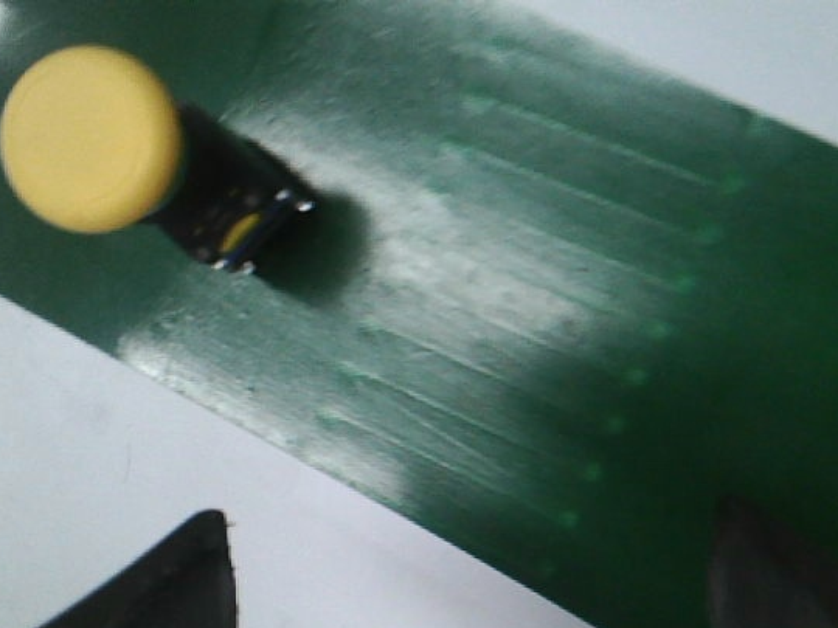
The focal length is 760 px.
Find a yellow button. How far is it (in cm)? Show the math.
Position in the image: (90, 135)
Edges: (90, 45), (90, 231)
Size in the image = 231 - 45 = 186 px
Physical size ≈ 3.9 cm
Depth = focal length × physical size / size in the image = 760 × 3.9 / 186 = 15.9 cm
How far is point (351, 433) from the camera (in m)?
0.224
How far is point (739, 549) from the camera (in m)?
0.103
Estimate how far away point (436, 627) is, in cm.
29.2
